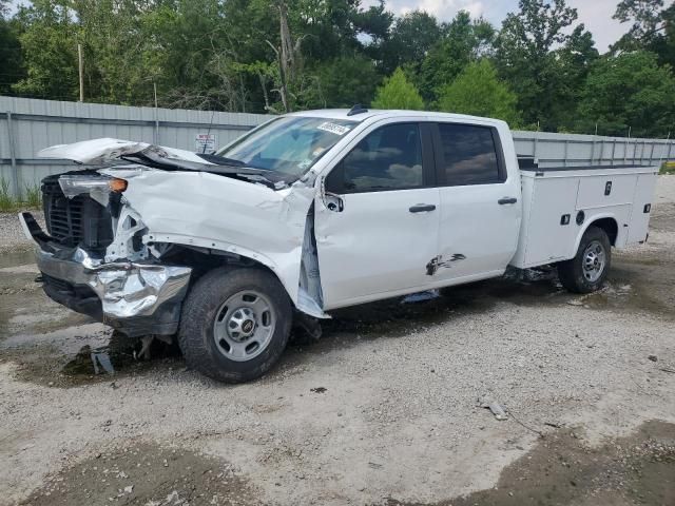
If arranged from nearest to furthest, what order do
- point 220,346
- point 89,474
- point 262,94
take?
point 89,474 < point 220,346 < point 262,94

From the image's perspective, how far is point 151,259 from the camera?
152 inches

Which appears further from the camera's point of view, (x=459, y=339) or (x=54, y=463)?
(x=459, y=339)

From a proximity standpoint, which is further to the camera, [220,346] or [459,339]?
[459,339]

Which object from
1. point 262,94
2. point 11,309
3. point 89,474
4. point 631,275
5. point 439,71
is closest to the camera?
point 89,474

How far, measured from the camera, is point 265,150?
5.03 meters

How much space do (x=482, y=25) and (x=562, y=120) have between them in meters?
16.7

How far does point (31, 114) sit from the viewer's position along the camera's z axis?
12586 millimetres

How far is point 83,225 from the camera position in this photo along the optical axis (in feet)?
13.3

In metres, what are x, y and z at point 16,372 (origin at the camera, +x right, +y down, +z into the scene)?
(-2.41, 0.90, 4.39)

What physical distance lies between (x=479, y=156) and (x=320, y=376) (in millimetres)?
2644

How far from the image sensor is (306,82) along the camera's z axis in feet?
113

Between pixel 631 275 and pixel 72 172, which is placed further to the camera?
pixel 631 275

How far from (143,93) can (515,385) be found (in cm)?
2821

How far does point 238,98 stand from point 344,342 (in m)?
30.4

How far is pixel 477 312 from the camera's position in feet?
20.3

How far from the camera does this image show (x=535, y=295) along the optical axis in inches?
274

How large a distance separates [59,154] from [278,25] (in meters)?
36.7

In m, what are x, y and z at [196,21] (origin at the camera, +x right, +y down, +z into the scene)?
(-8.38, -13.77, 34.84)

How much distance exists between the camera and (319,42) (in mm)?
40156

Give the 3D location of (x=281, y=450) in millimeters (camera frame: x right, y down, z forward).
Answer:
(-328, 1150, 3406)

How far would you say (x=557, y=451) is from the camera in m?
3.49

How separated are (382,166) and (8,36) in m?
33.2
